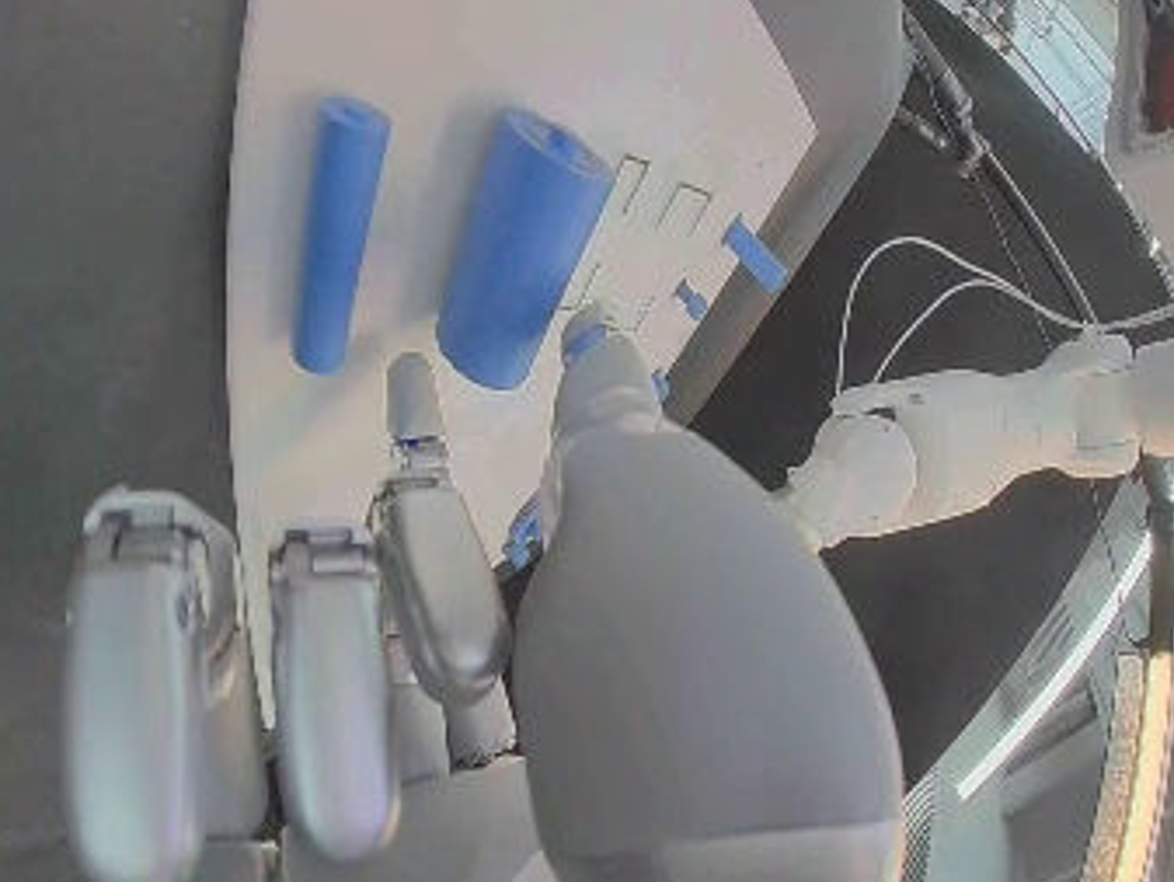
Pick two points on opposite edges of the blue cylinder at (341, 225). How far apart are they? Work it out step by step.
Real size: about 4.9 cm
Opposite edges: (325, 372), (356, 102)
Apparent size = sqrt((356 - 325)^2 + (372 - 102)^2) = 272 px
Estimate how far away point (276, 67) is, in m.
0.065
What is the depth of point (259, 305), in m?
0.095
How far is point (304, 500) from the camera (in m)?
0.155
